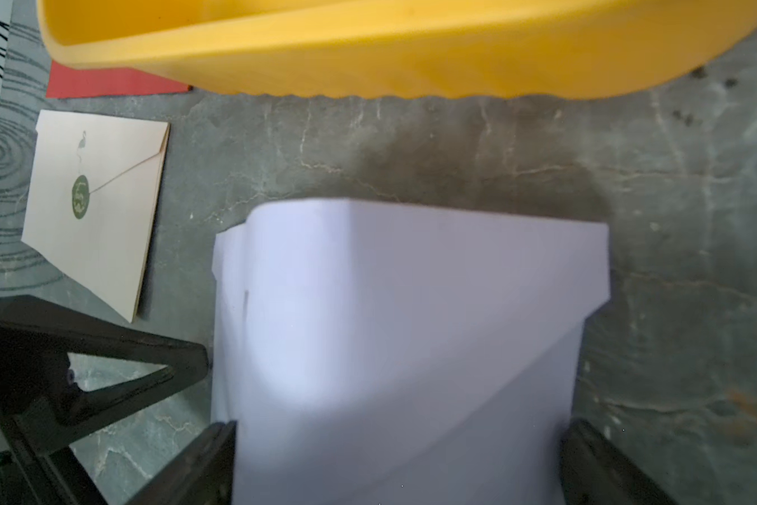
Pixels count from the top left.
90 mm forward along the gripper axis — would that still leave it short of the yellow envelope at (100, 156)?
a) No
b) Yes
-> b) Yes
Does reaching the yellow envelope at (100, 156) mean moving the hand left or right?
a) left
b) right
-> a) left
